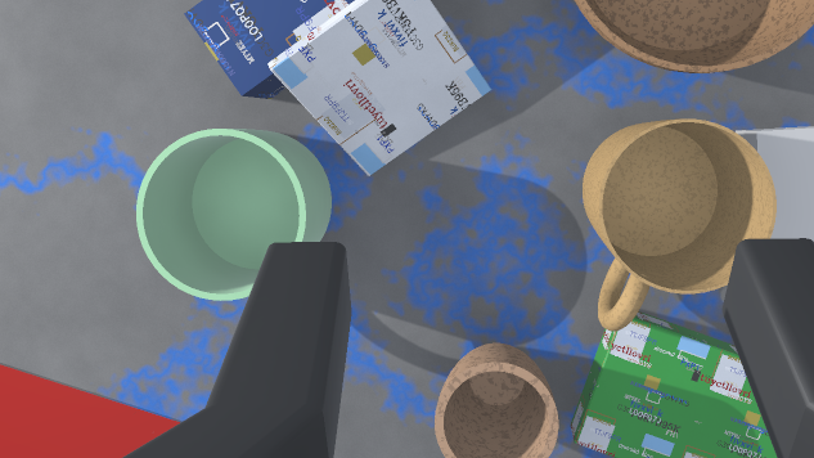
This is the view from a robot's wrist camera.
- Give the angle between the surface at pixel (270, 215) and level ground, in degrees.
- 0 deg
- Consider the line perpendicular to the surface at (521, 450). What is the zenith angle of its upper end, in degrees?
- 87 deg
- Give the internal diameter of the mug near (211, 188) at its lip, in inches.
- 2.9 inches
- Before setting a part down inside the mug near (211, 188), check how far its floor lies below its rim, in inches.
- 2.5 inches
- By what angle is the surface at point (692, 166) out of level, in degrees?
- 0 deg
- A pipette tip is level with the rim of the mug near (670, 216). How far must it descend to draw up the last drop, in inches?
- 3.6 inches
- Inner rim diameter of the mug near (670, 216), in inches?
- 2.8 inches
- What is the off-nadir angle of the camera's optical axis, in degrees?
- 9 deg
